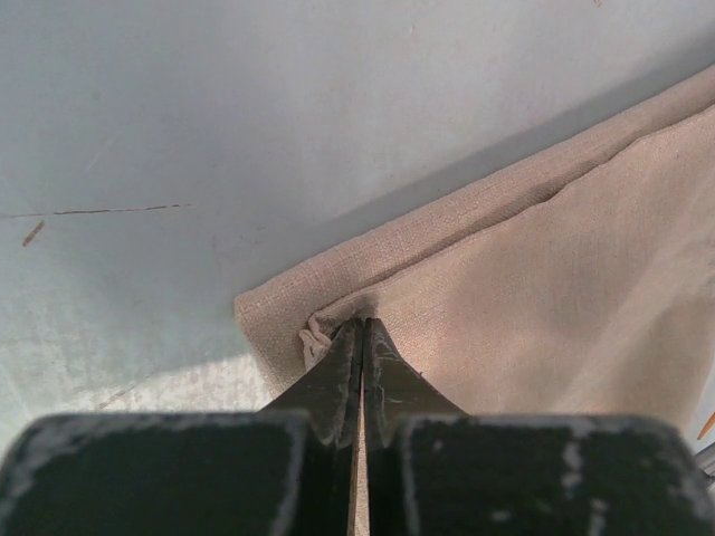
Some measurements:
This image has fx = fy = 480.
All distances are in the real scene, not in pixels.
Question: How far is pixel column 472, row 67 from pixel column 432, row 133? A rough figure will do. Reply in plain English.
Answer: It comes to 2 cm.

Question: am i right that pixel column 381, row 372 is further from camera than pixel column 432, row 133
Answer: no

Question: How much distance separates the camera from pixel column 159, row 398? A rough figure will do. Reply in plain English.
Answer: 13 cm.

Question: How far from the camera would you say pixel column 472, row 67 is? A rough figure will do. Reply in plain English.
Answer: Somewhere near 13 cm.

